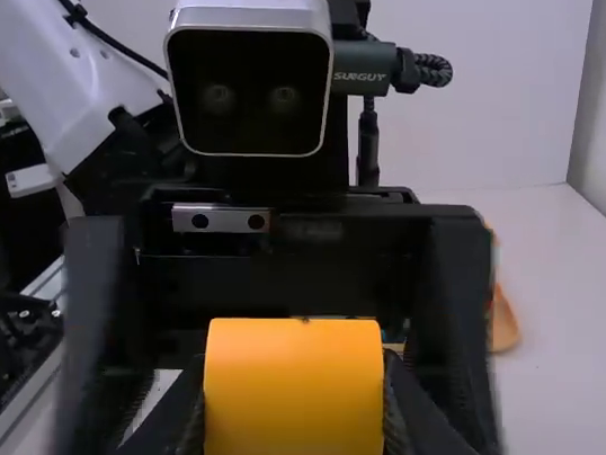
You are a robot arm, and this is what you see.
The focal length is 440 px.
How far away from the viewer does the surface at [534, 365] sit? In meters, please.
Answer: 0.425 m.
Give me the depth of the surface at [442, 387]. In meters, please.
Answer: 0.117 m.
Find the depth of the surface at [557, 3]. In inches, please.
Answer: 25.9 in.
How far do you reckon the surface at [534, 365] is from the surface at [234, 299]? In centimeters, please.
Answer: 37.5 cm.
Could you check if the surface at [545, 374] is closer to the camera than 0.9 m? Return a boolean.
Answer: True
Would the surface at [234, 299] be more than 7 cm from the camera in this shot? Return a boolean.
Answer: True
